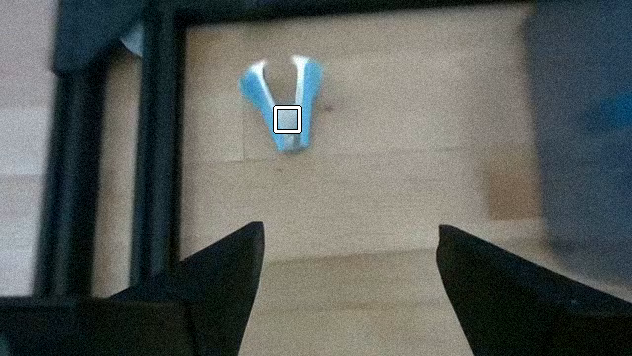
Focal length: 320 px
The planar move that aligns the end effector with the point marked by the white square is 0.029 m left and 0.025 m up.
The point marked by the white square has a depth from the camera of 0.193 m.
